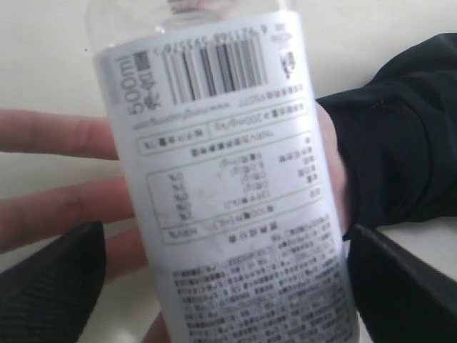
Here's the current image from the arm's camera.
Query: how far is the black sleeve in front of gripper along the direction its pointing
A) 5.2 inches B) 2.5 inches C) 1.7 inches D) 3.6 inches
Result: D
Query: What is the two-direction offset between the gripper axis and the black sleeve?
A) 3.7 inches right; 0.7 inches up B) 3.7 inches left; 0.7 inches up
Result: A
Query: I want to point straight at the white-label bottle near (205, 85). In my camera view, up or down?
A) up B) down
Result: A
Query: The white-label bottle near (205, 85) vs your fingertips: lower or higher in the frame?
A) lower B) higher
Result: B
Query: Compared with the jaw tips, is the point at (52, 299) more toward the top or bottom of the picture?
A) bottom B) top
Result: A
